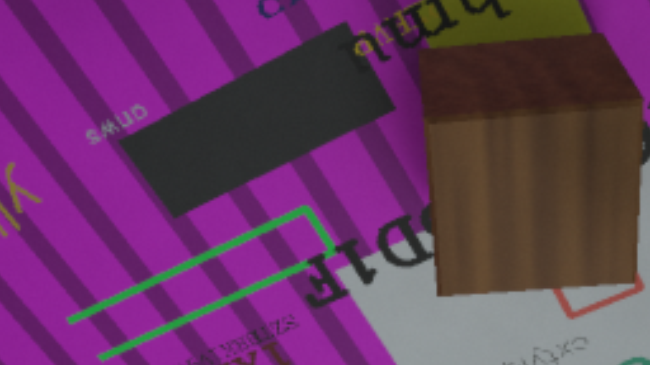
Query: depth from camera for the cube seen at (531, 163)
Result: The cube seen at (531, 163) sits about 0.148 m away.
Query: Quick one: depth of point (636, 102)?
Result: Approximately 0.143 m.
Query: Tell me the distance from the camera to point (333, 64).
Result: Approximately 0.179 m.
